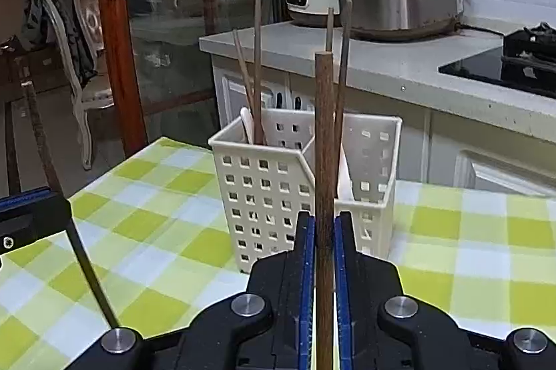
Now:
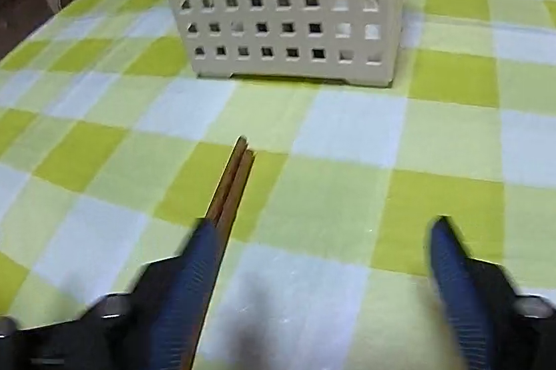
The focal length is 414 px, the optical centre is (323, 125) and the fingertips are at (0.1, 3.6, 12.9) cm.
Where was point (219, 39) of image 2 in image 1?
[261, 253]
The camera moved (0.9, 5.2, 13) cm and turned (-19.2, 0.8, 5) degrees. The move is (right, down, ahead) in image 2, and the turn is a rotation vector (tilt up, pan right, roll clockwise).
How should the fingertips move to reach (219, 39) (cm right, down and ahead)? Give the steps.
Match in image 1: (261, 253)
Lens distortion: too large to triangulate
Depth by eye: about 25.9 cm
Right of the camera: about -6.8 cm
Down from the camera: about -5.6 cm
Offset = (right, down, depth) - fingertips = (-6.8, -5.6, 25.9) - (0.1, 3.6, 12.9) = (-6.9, -9.2, 13.0) cm
Between the fingers? no
